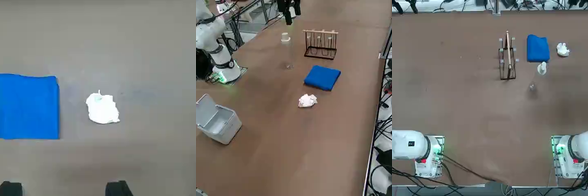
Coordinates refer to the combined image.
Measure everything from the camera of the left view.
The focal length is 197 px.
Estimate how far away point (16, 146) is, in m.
0.602
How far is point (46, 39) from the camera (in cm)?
57.8
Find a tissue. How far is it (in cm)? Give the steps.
Pixel: (102, 108)
Edges: (98, 90), (105, 123)
Apparent size = √((105 − 98)² + (123 − 90)²) = 34 px
Real size ≈ 10.1 cm
Depth = focal length × real size ÷ apparent size = 197 × 10.1 ÷ 34 = 58.5 cm
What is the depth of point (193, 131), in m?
0.588
